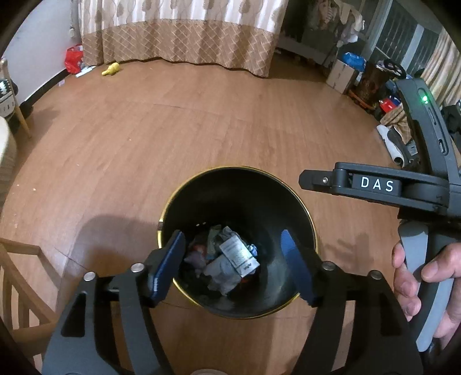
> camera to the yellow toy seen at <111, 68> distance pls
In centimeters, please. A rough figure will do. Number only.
96
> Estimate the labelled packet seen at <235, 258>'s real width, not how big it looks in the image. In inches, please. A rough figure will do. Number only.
2
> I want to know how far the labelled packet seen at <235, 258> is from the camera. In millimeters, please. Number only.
413
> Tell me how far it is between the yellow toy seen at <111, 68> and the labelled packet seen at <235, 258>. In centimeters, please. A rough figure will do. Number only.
162
